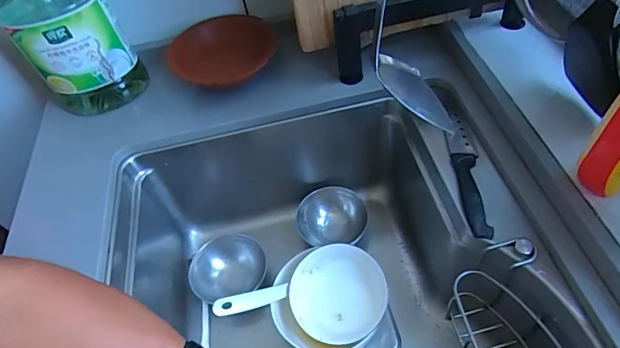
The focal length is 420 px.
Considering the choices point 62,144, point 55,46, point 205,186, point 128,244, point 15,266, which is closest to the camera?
point 15,266

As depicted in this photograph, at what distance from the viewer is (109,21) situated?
0.564 meters

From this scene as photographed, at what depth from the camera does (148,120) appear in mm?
674

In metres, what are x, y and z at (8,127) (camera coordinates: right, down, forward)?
(-0.492, -0.075, 0.730)

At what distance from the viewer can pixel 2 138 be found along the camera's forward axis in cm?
73.9

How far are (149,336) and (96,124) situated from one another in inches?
17.66

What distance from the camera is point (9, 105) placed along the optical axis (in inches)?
27.68

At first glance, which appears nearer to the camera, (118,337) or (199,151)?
(118,337)

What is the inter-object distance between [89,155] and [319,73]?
379mm

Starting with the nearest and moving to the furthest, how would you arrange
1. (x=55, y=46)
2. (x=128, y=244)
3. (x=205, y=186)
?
(x=55, y=46) → (x=128, y=244) → (x=205, y=186)

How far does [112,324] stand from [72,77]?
1.240 feet

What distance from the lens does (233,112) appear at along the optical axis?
1.996 feet

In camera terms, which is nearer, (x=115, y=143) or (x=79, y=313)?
(x=79, y=313)

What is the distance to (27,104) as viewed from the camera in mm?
702

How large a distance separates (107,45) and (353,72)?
1.058ft

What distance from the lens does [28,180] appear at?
2.198ft

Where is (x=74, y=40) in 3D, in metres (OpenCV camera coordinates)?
(-0.284, -0.162, 0.539)

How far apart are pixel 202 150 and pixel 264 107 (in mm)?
187

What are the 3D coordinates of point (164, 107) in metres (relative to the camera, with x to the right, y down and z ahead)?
(-0.220, -0.102, 0.663)

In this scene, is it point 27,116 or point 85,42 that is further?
point 27,116

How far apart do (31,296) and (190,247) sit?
0.389 meters

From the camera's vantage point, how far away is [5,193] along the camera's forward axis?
791mm

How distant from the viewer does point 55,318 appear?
308mm
